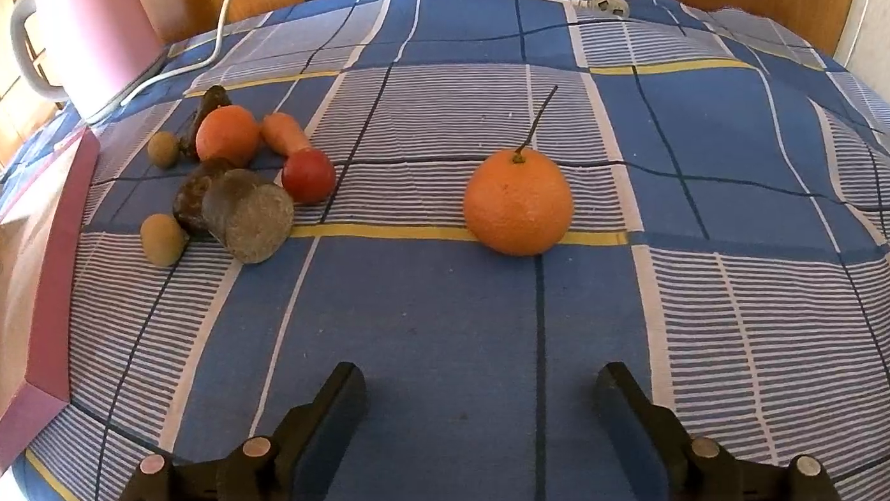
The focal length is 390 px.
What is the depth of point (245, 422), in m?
0.108
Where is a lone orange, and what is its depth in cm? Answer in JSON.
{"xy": [518, 202], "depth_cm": 13.0}
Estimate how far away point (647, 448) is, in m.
0.072
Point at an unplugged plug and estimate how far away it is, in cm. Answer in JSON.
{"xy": [607, 2], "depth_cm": 28.5}
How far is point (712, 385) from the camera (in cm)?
11.3
